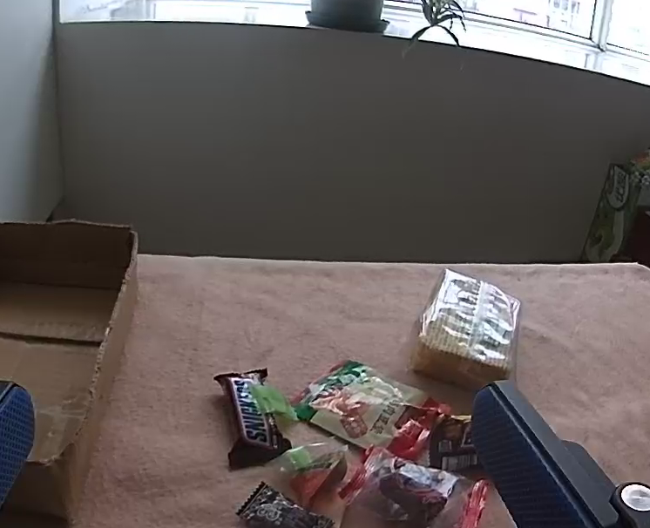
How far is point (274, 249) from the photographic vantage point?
1.006 metres

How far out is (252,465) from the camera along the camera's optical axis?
319 mm

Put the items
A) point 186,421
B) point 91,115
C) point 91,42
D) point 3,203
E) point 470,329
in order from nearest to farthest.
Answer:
point 186,421, point 470,329, point 3,203, point 91,42, point 91,115

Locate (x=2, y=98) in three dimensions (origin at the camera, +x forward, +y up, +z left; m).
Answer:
(0.579, 0.212, 0.414)

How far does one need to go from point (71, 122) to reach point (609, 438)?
88.2 cm

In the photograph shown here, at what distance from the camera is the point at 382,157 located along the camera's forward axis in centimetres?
94.3

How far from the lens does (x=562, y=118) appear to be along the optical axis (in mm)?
961

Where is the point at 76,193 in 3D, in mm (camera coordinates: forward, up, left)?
(887, 124, 446)

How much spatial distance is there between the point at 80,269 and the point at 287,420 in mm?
231

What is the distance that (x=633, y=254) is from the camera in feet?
3.211

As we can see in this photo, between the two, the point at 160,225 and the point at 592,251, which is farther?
the point at 592,251

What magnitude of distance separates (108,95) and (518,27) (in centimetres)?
134.5

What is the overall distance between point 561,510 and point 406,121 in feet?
2.939

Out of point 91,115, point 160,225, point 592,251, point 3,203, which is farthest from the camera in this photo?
point 592,251

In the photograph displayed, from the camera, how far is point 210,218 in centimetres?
95.2

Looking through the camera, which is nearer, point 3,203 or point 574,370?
point 574,370

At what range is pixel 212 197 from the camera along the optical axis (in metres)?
0.932

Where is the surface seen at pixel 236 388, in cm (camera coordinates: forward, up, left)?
(35.8, -8.6, 5.9)

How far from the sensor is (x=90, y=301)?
431mm

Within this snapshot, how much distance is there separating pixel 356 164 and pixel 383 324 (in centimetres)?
52.7

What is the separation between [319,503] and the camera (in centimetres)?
29.7

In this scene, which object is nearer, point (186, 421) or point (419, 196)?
point (186, 421)

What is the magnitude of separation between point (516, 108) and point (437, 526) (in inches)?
32.92
